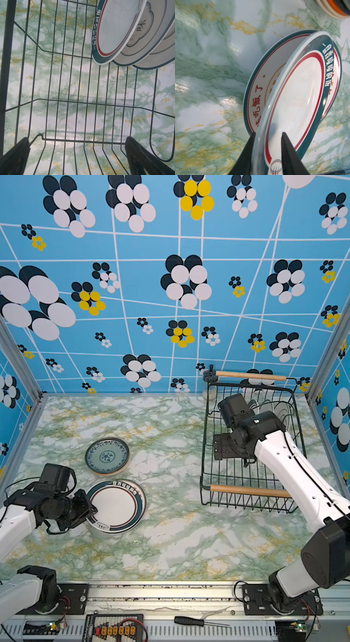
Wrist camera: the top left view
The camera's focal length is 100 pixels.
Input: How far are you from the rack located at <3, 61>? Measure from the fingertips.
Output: 5.2 in
